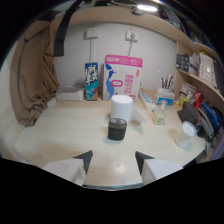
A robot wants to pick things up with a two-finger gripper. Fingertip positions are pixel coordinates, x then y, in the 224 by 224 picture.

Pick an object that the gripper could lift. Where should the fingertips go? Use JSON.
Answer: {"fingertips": [[103, 128], [129, 126]]}

